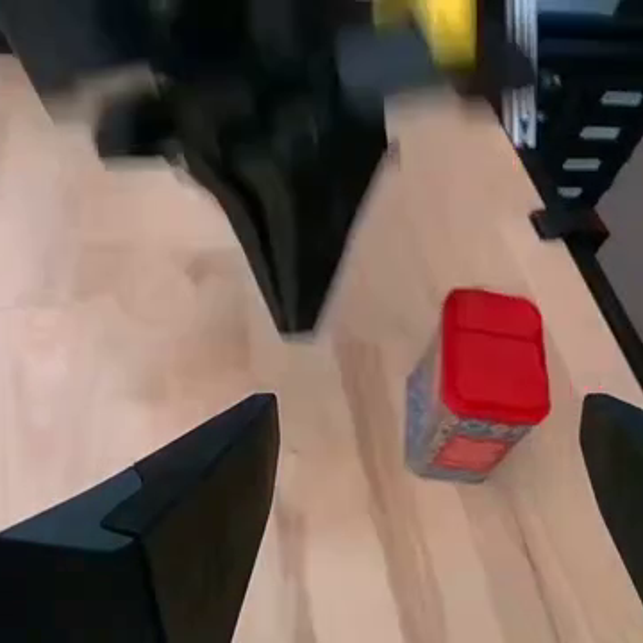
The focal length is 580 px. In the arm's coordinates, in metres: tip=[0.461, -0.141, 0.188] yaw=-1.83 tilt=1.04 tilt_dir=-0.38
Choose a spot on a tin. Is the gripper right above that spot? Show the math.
Tin: pixel (477, 386)
Where the gripper would land: (319, 631)
Error right in the picture ~ 0.053 m
Error up in the picture ~ 0.077 m
Picture right, in the arm's axes = (cos(yaw), sin(yaw)) = (cos(-1.83), sin(-1.83)) = (-0.256, -0.967)
Picture up, in the arm's axes = (-sin(yaw), cos(yaw)) = (0.967, -0.256)
Move = error right * picture right + error up * picture up = 0.053 * (-0.256, -0.967) + 0.077 * (0.967, -0.256) = (0.061, -0.071) m
Goal = tip + move = (0.461, -0.141) + (0.061, -0.071) = (0.522, -0.212) m
Distance to move = sqrt(0.061**2 + (-0.071)**2) = 0.094 m
Lined up (within 0.02 m)? 0.094 >= 0.02, so no
